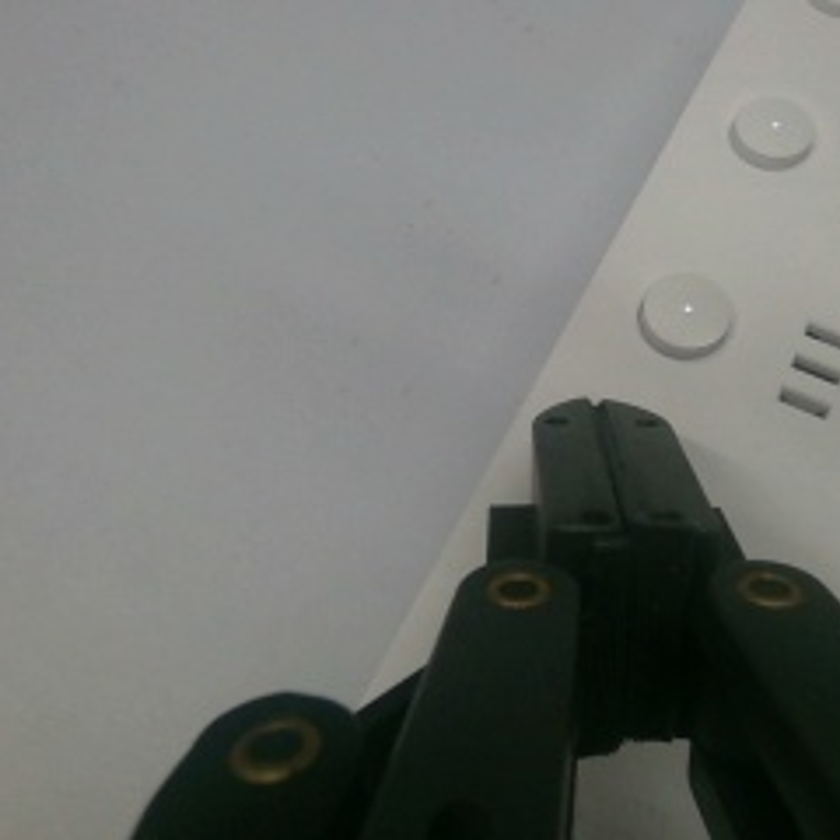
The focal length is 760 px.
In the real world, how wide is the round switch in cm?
1.6cm.
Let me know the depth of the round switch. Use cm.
12.9cm.
